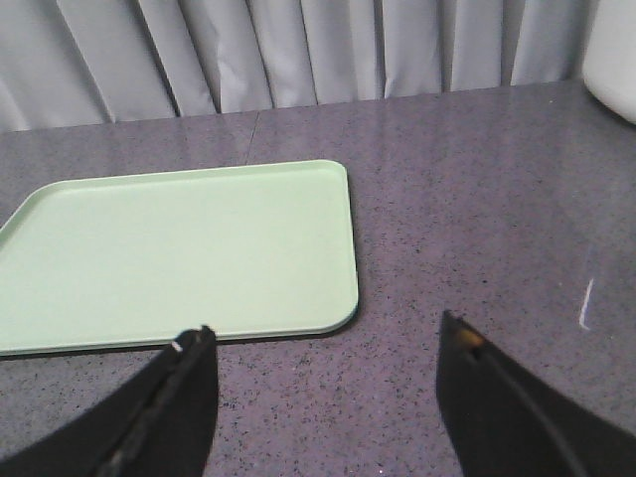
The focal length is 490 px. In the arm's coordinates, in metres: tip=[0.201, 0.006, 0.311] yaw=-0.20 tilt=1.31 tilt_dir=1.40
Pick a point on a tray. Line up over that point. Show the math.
Tray: at (126, 260)
Where the gripper would land: below the picture
Error right in the picture: about -0.212 m
Error up in the picture: about 0.294 m
Picture right, in the arm's axes = (cos(yaw), sin(yaw)) = (cos(-0.20), sin(-0.20)) = (0.980, -0.199)
Picture up, in the arm's axes = (-sin(yaw), cos(yaw)) = (0.199, 0.980)
Move = error right * picture right + error up * picture up = -0.212 * (0.980, -0.199) + 0.294 * (0.199, 0.980) = (-0.149, 0.330) m
New position = tip + move = (0.201, 0.006) + (-0.149, 0.330) = (0.052, 0.336) m
Length of the move = sqrt((-0.149)^2 + 0.330^2) = 0.362 m
Lined up already (within 0.02 m)? 0.362 >= 0.02, so no
